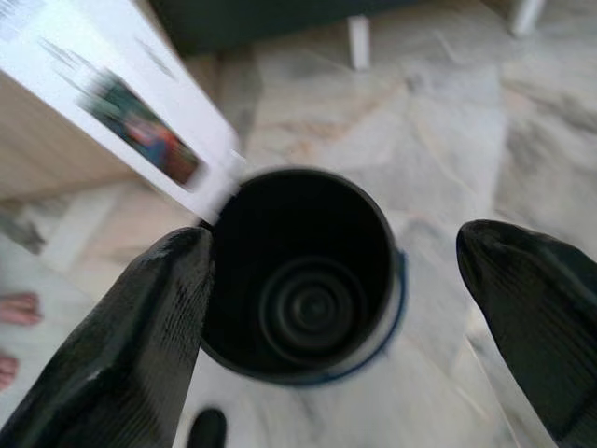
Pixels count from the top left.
**How far would I have to move to get from the spot at (570, 133) to the spot at (56, 83) in a straight line? (in centimeters) Just the number.**
95.6

**Estimate the distance between the camera and the spot at (570, 133). (in centimeters) Just the number.**
82.2

**Estimate how far from the lens the spot at (97, 307) is. (in centimeters) Just the number.**
6.5

**camera distance: the spot at (56, 83) less than the spot at (94, 275)?**
Yes.

